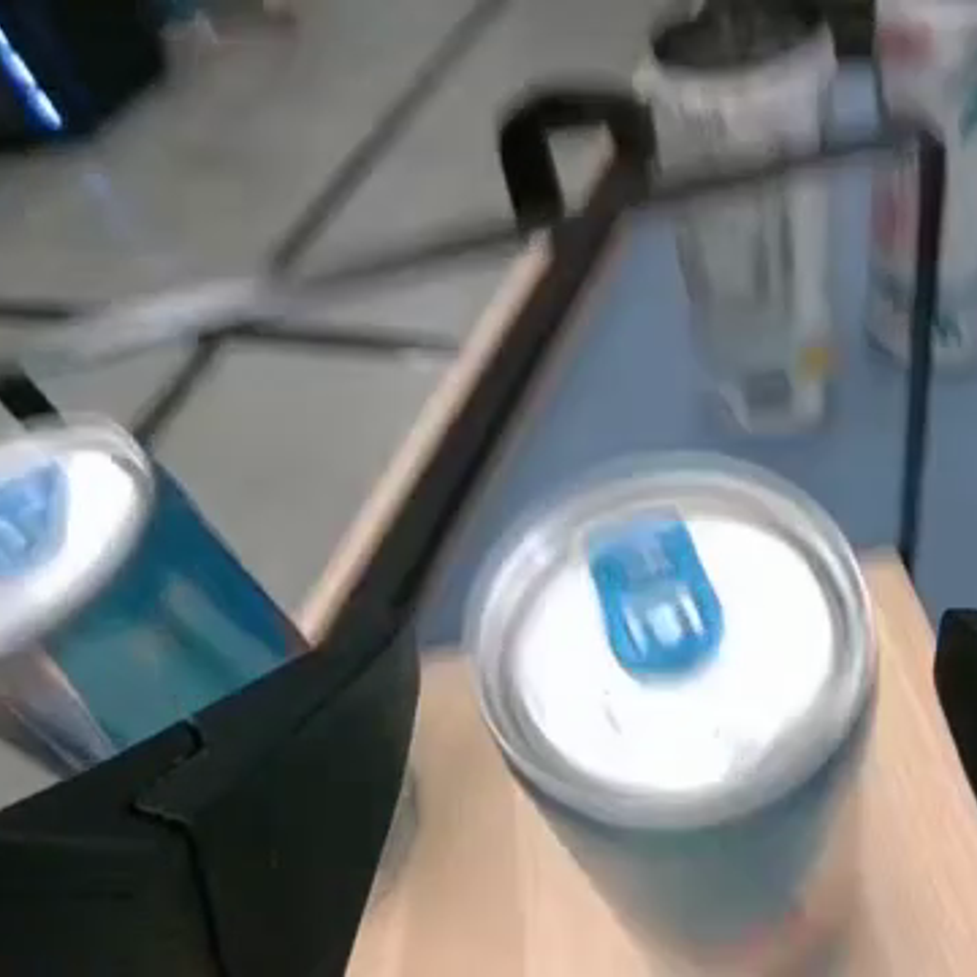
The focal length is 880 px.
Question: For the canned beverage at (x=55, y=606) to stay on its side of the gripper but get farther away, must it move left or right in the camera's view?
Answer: left

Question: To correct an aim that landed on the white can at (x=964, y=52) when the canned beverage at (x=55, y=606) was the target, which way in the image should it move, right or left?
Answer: left

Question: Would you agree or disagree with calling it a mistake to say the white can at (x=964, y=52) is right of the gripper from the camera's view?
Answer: disagree

